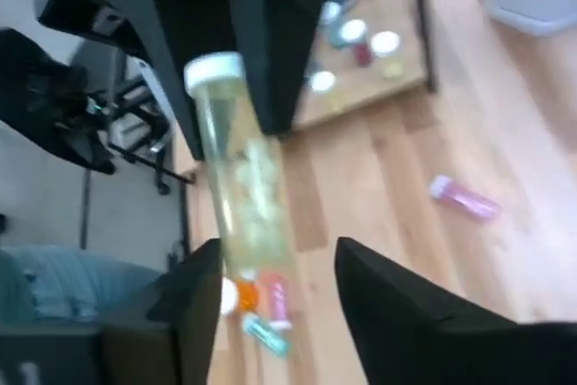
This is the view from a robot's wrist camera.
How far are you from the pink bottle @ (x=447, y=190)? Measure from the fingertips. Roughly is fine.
Around 36 centimeters
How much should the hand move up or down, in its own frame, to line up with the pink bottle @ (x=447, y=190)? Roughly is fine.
Down by 8 centimeters
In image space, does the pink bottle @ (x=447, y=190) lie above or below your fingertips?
Above
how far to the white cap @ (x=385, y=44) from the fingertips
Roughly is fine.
Around 35 centimeters
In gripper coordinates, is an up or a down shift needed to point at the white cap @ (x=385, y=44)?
Up
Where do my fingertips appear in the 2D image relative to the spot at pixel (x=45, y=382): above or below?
Above
